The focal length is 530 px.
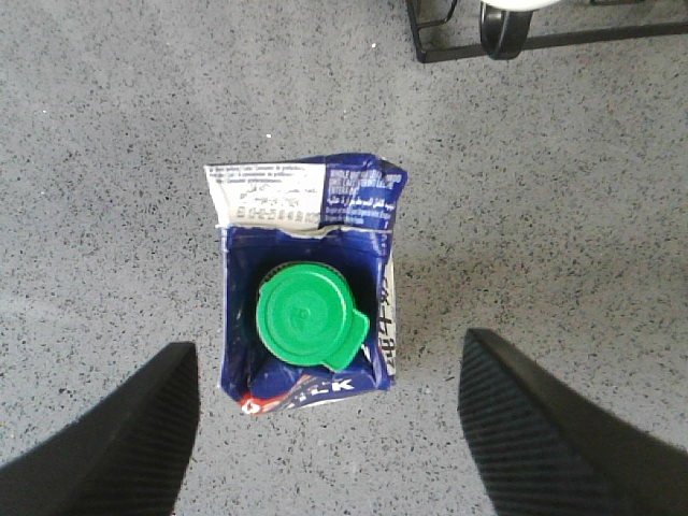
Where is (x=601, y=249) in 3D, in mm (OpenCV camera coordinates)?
(182, 11, 377)

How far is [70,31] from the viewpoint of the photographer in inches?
16.62

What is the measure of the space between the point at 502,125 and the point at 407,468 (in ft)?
0.83

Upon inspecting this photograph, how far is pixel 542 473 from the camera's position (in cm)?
8.0

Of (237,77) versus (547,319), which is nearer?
(547,319)

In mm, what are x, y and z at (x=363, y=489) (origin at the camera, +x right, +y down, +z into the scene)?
(12, 161, 335)

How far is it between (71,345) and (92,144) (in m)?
0.15

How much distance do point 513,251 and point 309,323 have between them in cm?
24.6

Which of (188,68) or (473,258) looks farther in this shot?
(188,68)

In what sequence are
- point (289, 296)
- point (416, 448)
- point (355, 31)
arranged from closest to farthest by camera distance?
point (289, 296)
point (416, 448)
point (355, 31)

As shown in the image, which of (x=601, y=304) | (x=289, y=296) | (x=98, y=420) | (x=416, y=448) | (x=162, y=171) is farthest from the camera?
(x=162, y=171)

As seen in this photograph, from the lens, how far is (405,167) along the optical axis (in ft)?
1.29

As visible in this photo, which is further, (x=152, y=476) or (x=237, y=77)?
(x=237, y=77)

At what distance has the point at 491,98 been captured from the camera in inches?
16.08

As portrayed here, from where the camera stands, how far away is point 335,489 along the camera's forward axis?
33.5 centimetres

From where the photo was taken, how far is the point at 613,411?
349 mm

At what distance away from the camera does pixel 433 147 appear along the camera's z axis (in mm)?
398

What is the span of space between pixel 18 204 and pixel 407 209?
0.28 m

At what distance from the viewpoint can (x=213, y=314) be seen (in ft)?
1.19

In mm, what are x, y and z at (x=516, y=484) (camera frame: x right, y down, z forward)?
(29, 42, 89)

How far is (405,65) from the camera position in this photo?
0.42 metres

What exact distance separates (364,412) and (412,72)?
10.08 inches

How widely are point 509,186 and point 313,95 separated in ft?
0.54
